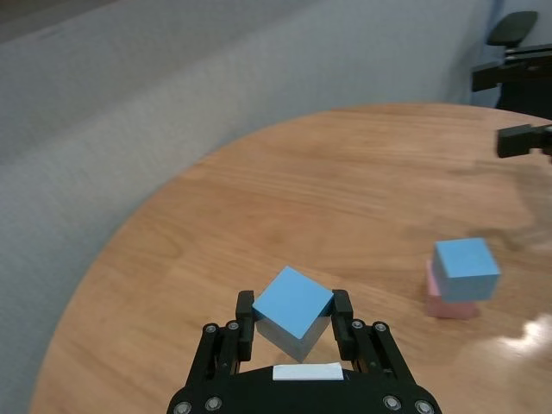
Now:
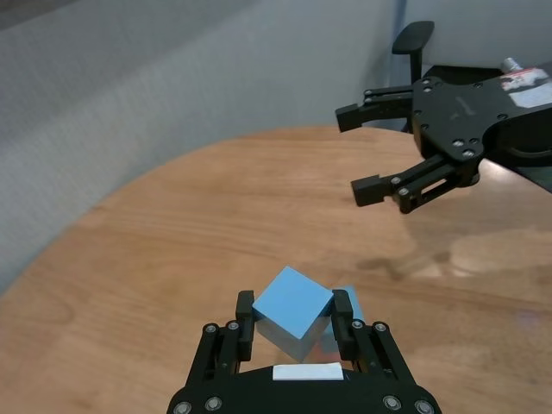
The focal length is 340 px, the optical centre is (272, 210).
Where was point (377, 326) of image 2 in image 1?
on the gripper
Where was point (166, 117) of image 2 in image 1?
[265, 87]
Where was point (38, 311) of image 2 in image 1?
[149, 246]
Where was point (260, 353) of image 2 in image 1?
[367, 301]
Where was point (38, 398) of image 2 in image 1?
[155, 315]
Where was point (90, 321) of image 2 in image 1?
[198, 258]
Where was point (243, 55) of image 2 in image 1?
[340, 33]
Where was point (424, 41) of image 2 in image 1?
[526, 33]
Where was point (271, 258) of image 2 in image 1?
[374, 219]
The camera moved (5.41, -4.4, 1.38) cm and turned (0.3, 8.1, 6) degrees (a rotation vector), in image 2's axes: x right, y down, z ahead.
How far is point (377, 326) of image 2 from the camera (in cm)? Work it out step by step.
Match in image 1: it moves with the camera, so can't triangulate
Estimated depth: about 14.3 cm
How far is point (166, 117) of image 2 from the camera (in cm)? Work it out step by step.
Match in image 1: (265, 87)
Lens distortion: small
Without the rotation = (265, 87) rotated by (-0.3, -8.1, -6) degrees = (204, 91)
Parallax in x = 204 - 166 = 38 px
Pixels from centre = 204 - 272 = -68 px
Depth = (focal length * move right - pixels from centre * move ahead) / parallax = (340 * 5.41 - (-68) * 1.38) / 38 = (1839.4 - (-93.84)) / 38 = 1933.24 / 38 = 50.9 cm
